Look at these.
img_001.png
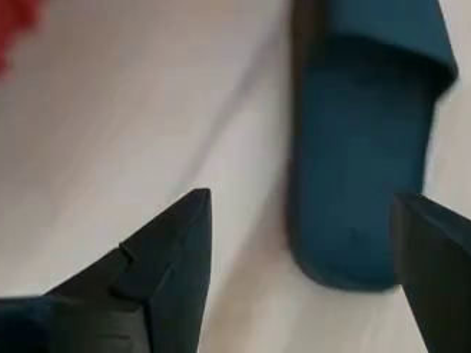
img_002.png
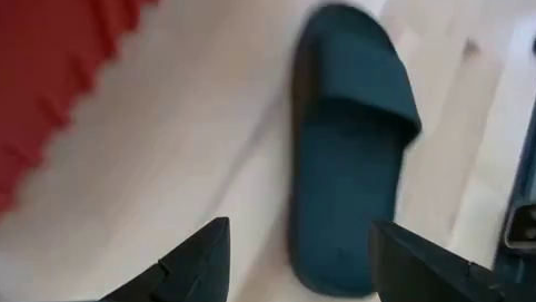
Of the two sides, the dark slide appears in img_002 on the right.
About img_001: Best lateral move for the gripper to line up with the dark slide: right.
